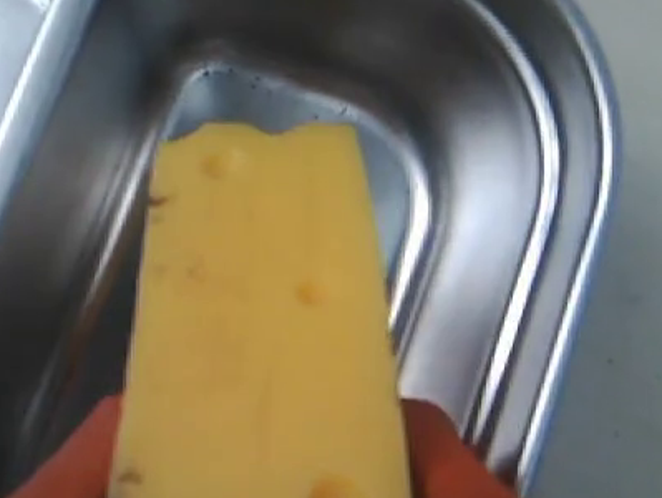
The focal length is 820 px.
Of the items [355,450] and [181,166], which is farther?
[181,166]

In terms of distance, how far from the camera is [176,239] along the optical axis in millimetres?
114

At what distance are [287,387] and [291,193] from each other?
1.31 inches

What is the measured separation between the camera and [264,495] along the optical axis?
9.2 centimetres

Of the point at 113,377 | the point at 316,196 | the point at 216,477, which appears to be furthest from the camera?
the point at 113,377

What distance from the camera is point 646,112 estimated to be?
197 millimetres

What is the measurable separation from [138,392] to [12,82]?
0.348 ft

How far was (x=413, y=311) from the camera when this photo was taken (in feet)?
0.586

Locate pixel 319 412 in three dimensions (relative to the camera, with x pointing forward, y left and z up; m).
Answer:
(0.098, 0.001, -0.020)

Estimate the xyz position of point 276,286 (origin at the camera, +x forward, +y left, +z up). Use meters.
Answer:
(0.110, 0.007, -0.005)

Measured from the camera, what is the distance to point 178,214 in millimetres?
117

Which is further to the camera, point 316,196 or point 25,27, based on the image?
point 25,27

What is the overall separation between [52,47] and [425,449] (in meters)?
0.086

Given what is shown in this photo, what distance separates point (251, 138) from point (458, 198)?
0.062m

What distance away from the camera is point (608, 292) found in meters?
0.192

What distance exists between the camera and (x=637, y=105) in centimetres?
19.7

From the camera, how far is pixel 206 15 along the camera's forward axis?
16.8cm

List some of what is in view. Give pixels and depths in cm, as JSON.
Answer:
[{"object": "cheese", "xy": [262, 342], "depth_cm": 10.4}]
